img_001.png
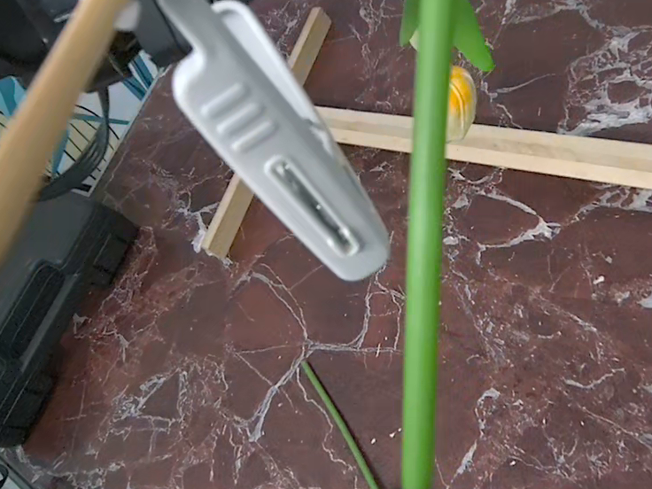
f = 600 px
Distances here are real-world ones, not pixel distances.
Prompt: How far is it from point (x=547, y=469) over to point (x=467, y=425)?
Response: 5.9 centimetres

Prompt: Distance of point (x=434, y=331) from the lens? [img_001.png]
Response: 8.6 centimetres

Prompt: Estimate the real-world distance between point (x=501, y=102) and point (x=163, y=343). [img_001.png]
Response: 37.8 centimetres

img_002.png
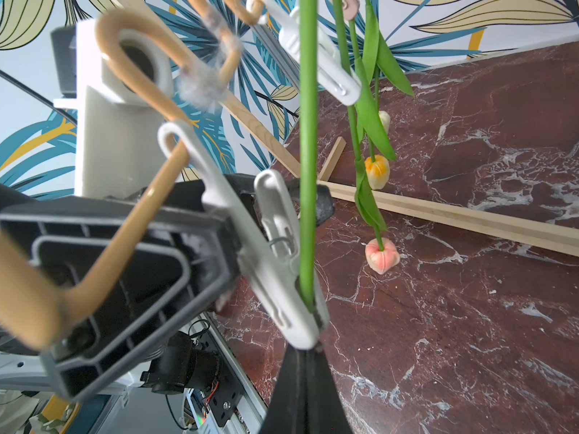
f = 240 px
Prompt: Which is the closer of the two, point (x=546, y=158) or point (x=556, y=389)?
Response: point (x=556, y=389)

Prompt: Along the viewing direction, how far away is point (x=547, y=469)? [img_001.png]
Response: 36.7 centimetres

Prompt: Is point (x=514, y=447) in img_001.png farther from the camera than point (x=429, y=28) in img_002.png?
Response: no

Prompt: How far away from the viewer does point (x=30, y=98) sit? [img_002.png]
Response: 50.4 centimetres

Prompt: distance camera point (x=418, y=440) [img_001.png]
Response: 9.0 centimetres

